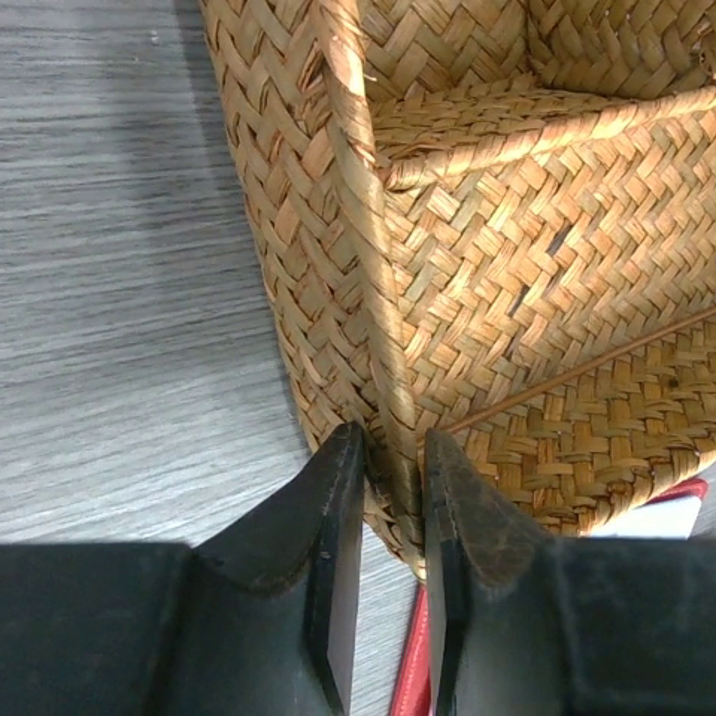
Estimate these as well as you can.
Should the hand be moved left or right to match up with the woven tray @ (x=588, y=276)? right
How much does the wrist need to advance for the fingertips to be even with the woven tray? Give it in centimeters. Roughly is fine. about 8 cm
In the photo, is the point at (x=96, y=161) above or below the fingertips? above
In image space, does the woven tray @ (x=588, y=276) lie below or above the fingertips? above
